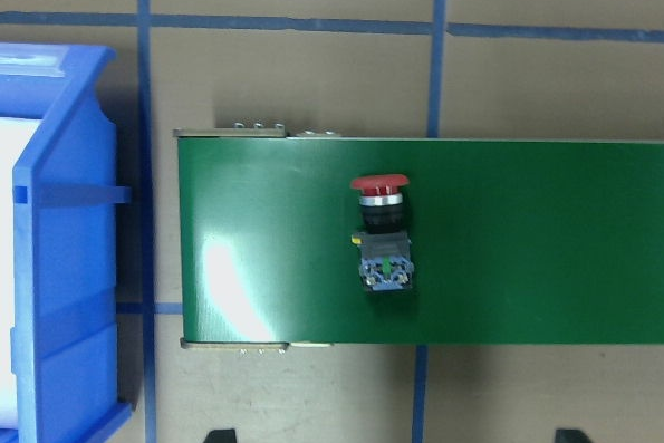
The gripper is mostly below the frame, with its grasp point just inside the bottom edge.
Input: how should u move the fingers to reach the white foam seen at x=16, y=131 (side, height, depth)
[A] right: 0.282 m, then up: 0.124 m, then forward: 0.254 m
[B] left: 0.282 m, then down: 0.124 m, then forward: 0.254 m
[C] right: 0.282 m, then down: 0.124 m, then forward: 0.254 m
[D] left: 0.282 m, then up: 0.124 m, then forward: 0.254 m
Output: [D]
